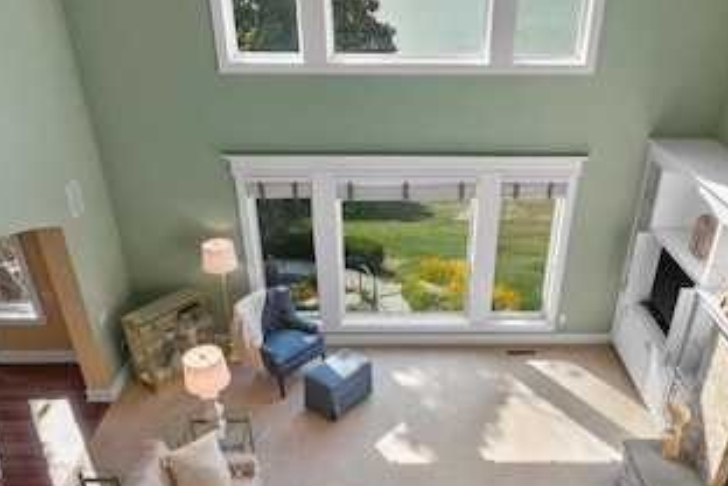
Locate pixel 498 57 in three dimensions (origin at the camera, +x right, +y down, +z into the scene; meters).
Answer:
(1.30, -1.74, 6.19)

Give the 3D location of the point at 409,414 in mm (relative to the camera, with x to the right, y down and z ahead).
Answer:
(478, 1775, 6340)

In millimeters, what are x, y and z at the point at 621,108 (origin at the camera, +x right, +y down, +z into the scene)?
(2572, -1303, 6307)

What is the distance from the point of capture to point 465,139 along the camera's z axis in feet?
21.4

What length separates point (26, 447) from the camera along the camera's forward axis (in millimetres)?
6102

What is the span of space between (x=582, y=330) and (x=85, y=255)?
5488 millimetres

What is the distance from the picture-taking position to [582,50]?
20.2ft

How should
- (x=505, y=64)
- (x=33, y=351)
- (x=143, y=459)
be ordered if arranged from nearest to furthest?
(x=143, y=459) → (x=505, y=64) → (x=33, y=351)

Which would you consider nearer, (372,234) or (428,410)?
(428,410)

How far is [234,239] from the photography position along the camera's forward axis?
7180 millimetres

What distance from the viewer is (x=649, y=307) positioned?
6565 millimetres

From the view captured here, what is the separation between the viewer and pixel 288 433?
618 cm

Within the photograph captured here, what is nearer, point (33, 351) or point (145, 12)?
point (145, 12)

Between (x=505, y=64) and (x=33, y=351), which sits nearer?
(x=505, y=64)

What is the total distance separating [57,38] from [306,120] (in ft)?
7.58

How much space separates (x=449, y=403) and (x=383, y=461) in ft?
3.53

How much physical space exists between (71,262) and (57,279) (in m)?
0.24

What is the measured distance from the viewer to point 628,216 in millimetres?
6784

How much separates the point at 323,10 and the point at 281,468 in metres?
4.24

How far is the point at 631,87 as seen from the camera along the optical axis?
6209mm

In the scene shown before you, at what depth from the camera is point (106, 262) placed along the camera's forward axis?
22.6ft

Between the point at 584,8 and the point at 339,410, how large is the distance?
4502 mm

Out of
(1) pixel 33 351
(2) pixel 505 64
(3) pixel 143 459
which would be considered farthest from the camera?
(1) pixel 33 351
